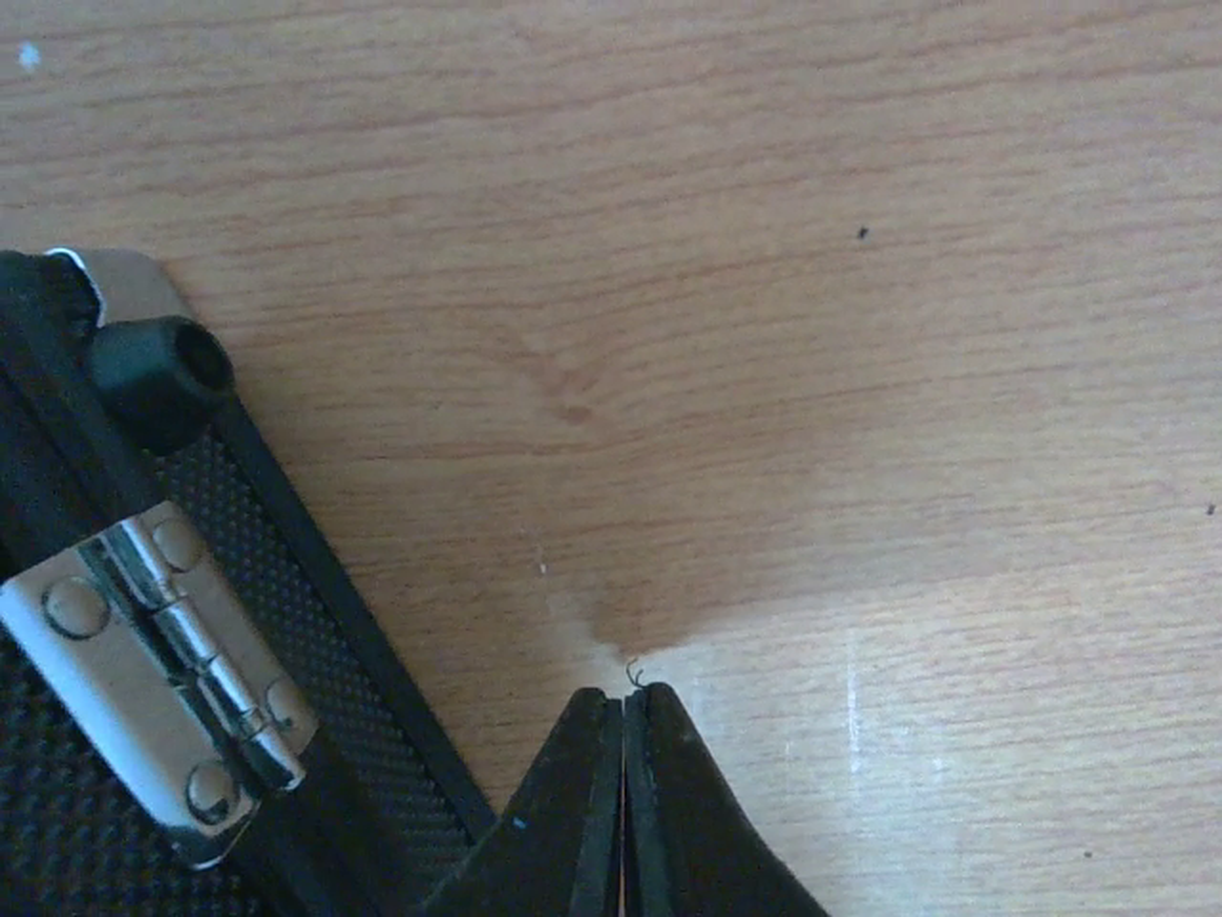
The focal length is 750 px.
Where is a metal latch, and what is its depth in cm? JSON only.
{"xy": [134, 625], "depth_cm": 6.6}
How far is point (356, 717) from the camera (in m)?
0.09
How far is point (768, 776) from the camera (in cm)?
11.2
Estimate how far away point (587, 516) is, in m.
0.10
